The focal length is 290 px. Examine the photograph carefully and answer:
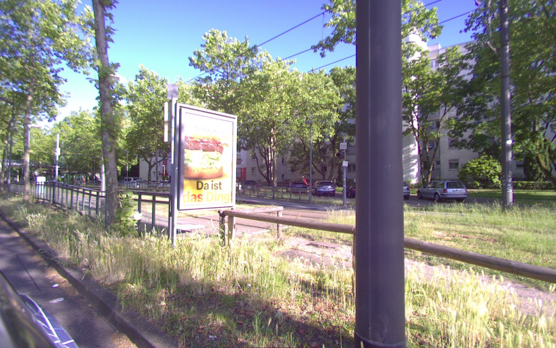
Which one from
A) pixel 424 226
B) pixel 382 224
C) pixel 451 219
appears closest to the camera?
pixel 424 226

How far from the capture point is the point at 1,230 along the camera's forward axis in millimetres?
8565

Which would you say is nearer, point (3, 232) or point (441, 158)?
point (3, 232)

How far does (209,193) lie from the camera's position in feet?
19.0

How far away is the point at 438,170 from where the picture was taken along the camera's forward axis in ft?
128

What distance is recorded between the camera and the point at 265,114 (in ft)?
82.5

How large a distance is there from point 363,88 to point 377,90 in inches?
5.8

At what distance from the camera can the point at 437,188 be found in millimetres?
19982

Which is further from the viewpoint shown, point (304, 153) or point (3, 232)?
point (304, 153)

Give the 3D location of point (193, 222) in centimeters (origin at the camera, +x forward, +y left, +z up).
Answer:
(944, 263, -156)

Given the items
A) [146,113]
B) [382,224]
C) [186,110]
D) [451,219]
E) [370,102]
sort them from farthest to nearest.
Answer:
[146,113]
[451,219]
[382,224]
[186,110]
[370,102]

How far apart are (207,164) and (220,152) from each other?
0.42 meters

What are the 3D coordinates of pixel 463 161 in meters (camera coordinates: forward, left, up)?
(37.21, -24.40, 1.49)

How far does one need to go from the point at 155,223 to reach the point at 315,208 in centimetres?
798

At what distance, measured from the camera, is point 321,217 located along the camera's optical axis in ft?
36.1

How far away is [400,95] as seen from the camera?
1.93 meters

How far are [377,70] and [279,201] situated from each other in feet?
51.7

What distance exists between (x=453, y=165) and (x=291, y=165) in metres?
22.7

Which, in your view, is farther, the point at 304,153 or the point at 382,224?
the point at 304,153

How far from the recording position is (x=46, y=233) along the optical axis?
23.6ft

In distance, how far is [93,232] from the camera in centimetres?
715

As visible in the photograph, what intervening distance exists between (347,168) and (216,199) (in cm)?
4284

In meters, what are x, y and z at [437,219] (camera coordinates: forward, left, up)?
(9.79, -5.54, -1.52)
